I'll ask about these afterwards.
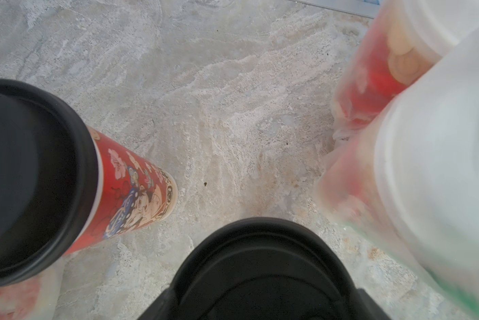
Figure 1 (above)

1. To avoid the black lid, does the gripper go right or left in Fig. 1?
right
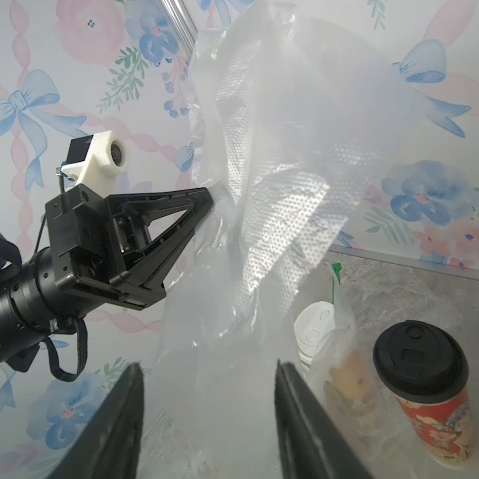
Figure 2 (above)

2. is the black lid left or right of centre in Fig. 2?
right
